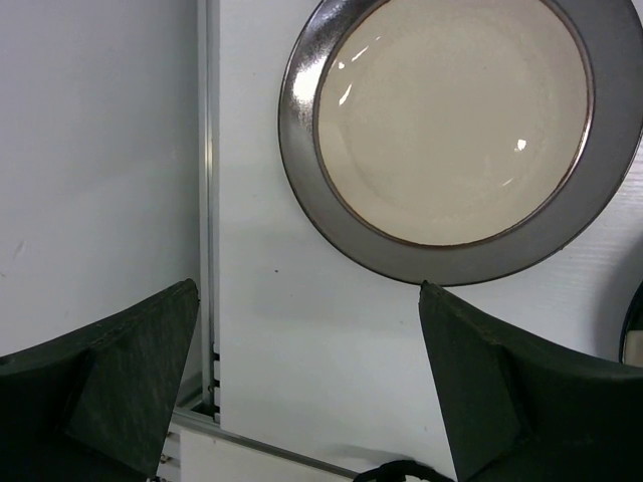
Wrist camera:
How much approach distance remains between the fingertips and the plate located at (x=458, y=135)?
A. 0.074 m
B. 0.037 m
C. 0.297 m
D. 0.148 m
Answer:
D
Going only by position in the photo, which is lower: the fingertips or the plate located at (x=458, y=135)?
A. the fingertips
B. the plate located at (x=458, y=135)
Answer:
A
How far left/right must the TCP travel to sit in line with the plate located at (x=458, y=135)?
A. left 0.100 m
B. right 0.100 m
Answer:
B
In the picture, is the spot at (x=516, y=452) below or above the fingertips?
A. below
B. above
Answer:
A
